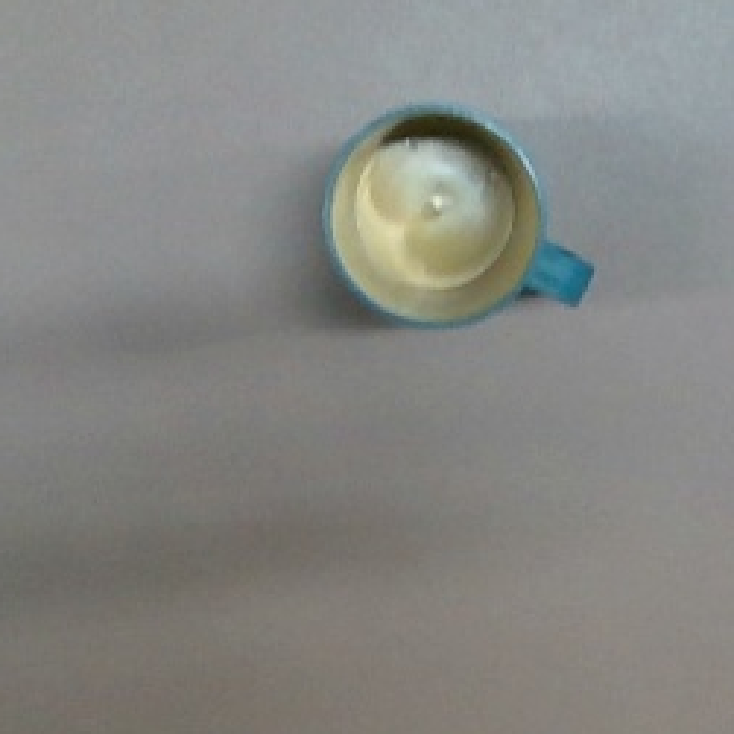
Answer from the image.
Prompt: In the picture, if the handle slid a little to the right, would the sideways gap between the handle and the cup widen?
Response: yes

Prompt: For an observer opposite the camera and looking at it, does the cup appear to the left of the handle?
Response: no

